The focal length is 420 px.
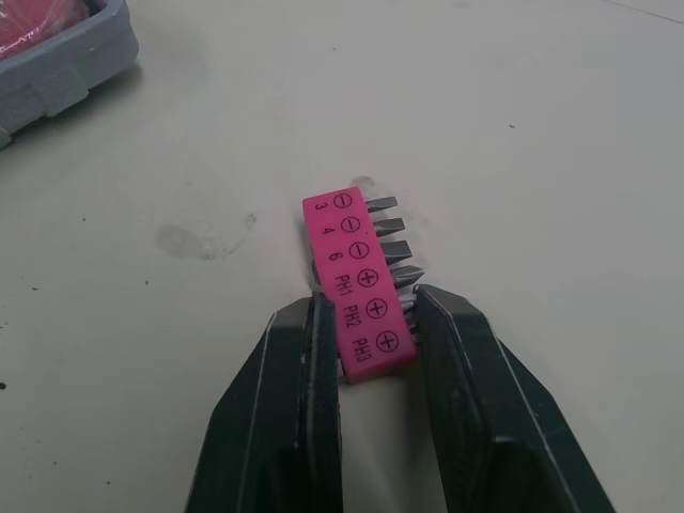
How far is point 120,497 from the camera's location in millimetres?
80

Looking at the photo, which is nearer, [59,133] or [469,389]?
[469,389]

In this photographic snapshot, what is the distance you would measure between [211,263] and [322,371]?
5.4 cm

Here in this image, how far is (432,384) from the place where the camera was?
0.08 metres

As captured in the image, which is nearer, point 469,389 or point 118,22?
point 469,389

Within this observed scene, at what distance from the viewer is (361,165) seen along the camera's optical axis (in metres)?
0.13

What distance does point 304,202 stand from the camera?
10.5 centimetres

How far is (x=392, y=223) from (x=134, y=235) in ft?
0.23

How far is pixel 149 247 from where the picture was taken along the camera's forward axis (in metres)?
0.11

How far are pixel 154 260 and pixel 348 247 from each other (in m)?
0.05

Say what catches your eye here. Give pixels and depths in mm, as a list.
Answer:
- bit holder [346,247]: 100 mm

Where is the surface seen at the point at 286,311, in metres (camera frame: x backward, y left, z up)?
(-0.085, 0.011, -0.011)

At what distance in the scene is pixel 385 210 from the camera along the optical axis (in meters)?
0.12

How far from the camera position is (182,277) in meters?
0.11

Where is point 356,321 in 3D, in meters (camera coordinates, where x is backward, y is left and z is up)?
(-0.092, -0.003, -0.014)

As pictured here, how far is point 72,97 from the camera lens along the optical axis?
0.12 m

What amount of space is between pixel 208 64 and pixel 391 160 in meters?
0.08

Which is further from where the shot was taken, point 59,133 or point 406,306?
point 59,133
